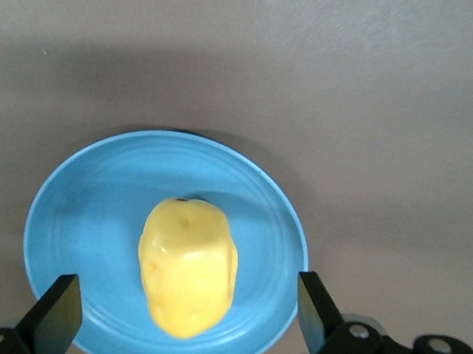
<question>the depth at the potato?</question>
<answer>0.223 metres</answer>
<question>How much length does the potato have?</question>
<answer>0.089 metres</answer>
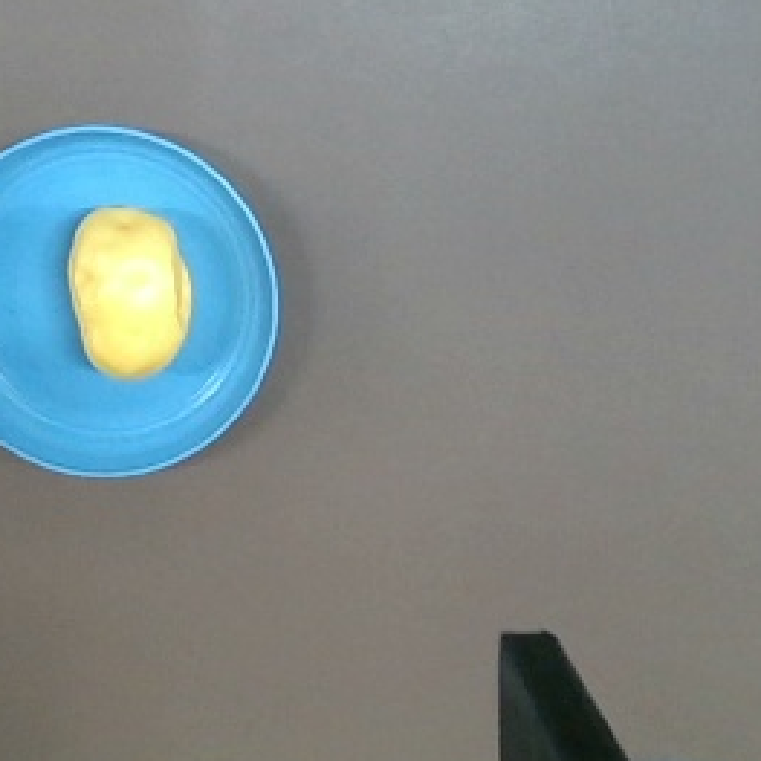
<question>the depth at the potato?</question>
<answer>0.588 metres</answer>
